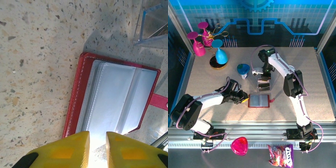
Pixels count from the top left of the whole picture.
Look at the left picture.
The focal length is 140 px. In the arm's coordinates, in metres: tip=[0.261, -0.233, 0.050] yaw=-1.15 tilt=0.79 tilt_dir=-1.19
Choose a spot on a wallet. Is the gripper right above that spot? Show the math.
Wallet: at (114, 98)
Where the gripper would land: (67, 114)
Gap right in the picture ~ 0.050 m
Gap up in the picture ~ -0.004 m
Picture right, in the arm's axes = (cos(yaw), sin(yaw)) = (cos(-1.15), sin(-1.15)) = (0.408, -0.913)
Picture up, in the arm's axes = (-sin(yaw), cos(yaw)) = (0.913, 0.408)
Move = gap right * picture right + gap up * picture up = 0.050 * (0.408, -0.913) + (-0.004) * (0.913, 0.408) = (0.017, -0.047) m
Goal = tip + move = (0.261, -0.233) + (0.017, -0.047) = (0.278, -0.280) m
Distance to move = sqrt(0.017**2 + (-0.047)**2) = 0.050 m
Lined up (within 0.02 m)? 0.050 >= 0.02, so no
